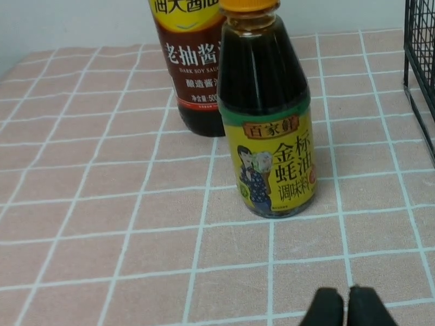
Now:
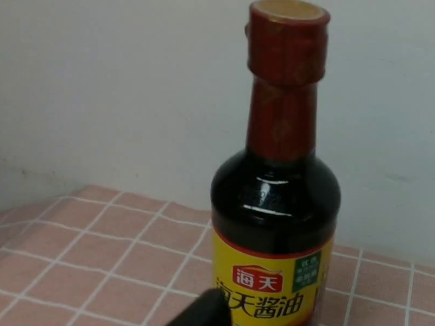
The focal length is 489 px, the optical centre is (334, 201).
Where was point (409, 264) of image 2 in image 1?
[314, 35]
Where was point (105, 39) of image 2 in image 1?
out of view
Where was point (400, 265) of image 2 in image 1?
[307, 37]
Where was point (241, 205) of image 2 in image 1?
out of view
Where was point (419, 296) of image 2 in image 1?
[325, 47]
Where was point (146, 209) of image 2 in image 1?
[83, 54]
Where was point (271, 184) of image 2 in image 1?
out of view
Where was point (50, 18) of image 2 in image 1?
out of view
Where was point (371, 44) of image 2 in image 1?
out of view
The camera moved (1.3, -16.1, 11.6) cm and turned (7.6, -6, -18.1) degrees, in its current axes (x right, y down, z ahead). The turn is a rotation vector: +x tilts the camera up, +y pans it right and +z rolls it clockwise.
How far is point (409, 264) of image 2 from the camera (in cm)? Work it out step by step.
In image 1: (314, 35)
Lens distortion: small
Without the rotation = (314, 35) rotated by (-7.6, 6, 18.1) degrees = (405, 113)
Parallax in y = 113 - 264 = -151 px
Pixels from centre = 113 - 201 = -88 px
Depth = (focal length * move down - pixels from centre * move ahead) / parallax = (489 * (-16.1) - (-88) * 11.6) / (-151) = (-7872.9 - (-1020.8)) / (-151) = -6852.1 / (-151) = 45.4 cm
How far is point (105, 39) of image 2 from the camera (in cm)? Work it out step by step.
In image 1: out of view, so can't triangulate
Depth: about 38.1 cm
